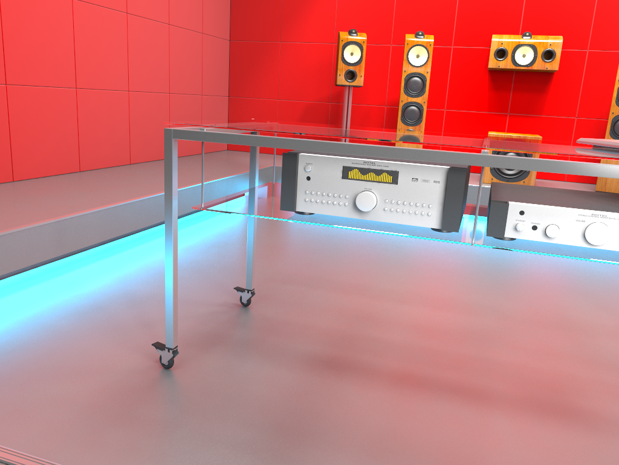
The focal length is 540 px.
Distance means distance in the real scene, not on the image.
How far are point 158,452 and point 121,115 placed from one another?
9.58 ft

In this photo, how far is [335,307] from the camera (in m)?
2.06

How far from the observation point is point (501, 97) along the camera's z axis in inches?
170

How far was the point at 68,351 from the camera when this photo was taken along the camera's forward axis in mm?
1593

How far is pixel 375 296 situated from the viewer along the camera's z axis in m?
2.20

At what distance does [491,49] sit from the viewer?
405 centimetres

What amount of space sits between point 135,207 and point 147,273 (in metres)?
0.43

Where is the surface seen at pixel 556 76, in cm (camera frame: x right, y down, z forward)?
(192, -121, 416)

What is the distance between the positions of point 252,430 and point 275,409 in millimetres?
106

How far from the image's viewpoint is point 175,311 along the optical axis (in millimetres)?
1473

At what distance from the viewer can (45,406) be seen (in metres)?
1.31

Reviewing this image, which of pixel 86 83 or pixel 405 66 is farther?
pixel 405 66

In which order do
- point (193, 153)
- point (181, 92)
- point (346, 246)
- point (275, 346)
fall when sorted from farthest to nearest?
point (193, 153)
point (181, 92)
point (346, 246)
point (275, 346)

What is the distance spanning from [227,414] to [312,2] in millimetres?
4108

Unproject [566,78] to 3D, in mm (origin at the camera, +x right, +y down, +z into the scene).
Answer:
(1984, -1187, 4136)

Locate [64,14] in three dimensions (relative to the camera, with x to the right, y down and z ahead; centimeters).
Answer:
(-139, -124, 305)

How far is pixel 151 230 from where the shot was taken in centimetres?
303

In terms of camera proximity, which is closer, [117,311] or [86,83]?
[117,311]

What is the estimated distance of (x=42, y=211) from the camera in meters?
2.24

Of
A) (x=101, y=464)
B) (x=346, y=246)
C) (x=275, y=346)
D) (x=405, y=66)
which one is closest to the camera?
(x=101, y=464)

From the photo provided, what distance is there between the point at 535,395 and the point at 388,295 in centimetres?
80

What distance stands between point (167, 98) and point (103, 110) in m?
0.75

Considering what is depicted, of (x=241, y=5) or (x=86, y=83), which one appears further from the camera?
(x=241, y=5)
